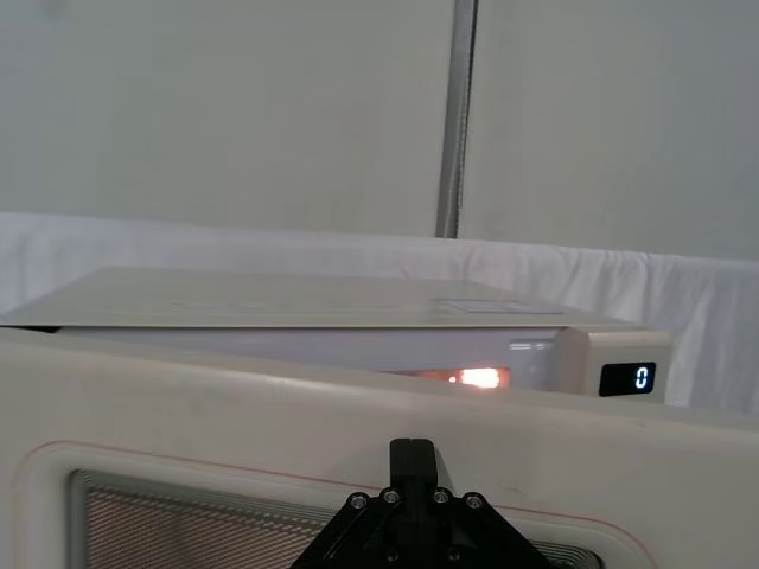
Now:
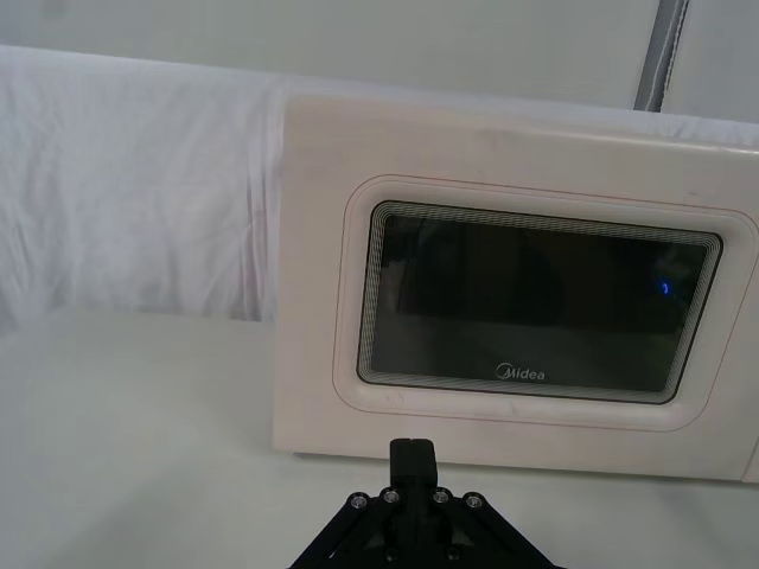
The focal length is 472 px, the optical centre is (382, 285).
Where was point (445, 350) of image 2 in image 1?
out of view
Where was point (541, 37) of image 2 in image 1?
[345, 162]
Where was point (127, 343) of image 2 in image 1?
out of view
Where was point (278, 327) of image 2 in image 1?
out of view
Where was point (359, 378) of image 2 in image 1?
out of view
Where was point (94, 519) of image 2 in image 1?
out of view
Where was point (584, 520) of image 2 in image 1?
out of view
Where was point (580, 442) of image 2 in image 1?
out of view
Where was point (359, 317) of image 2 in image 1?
out of view
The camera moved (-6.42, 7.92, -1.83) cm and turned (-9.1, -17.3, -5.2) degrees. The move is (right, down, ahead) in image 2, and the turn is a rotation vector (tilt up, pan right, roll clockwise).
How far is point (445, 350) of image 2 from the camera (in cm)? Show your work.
In image 1: out of view, so can't triangulate
Estimated depth ~ 31.9 cm
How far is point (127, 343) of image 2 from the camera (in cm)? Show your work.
In image 1: out of view, so can't triangulate
Estimated depth ~ 51.2 cm
